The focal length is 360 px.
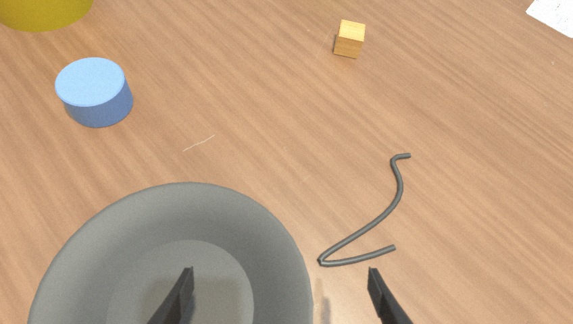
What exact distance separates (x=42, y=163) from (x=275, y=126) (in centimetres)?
16.2

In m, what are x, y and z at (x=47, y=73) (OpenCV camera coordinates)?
(-0.184, -0.069, 0.278)

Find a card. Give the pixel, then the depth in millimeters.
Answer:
[554,14], 393 millimeters

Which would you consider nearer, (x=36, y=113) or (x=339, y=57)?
(x=36, y=113)

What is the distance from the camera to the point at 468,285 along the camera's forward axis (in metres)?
0.234

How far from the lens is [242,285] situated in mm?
214

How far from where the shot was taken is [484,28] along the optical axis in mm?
369

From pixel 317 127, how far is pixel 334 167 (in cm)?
3.6

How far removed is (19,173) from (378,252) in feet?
0.786

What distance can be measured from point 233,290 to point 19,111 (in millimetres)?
201

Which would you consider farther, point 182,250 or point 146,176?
point 146,176

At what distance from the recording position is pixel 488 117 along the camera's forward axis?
1.011 ft

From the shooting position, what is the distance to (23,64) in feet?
0.915

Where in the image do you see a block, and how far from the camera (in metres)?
(349,38), 0.306 metres

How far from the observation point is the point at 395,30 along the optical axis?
0.351m

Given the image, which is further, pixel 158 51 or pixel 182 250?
pixel 158 51

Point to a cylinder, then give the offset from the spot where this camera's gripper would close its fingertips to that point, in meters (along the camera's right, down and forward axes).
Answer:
(94, 92), offset (-0.127, -0.095, 0.093)

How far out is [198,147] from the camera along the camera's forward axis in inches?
10.27

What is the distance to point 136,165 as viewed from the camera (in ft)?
0.814

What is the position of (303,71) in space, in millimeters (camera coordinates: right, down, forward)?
(14, -78, 309)

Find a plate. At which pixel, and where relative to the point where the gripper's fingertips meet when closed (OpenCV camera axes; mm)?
(169, 239), offset (-70, 0, 71)
